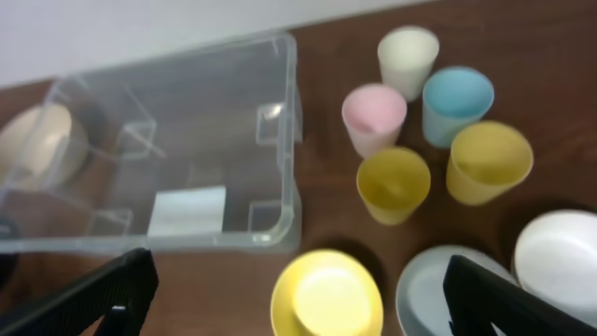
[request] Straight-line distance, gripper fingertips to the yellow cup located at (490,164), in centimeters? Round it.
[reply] My estimate: 35 centimeters.
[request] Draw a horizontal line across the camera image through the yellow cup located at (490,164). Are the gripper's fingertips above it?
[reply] No.
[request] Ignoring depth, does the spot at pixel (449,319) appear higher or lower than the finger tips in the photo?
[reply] The spot at pixel (449,319) is lower in the photo.
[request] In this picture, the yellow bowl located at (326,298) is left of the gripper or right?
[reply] Right, no doubt.
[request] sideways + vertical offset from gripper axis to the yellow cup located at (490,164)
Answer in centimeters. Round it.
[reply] It's 23 centimeters to the right and 7 centimeters down in the gripper's frame.
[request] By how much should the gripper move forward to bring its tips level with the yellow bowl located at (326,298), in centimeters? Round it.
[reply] 19 centimeters more.
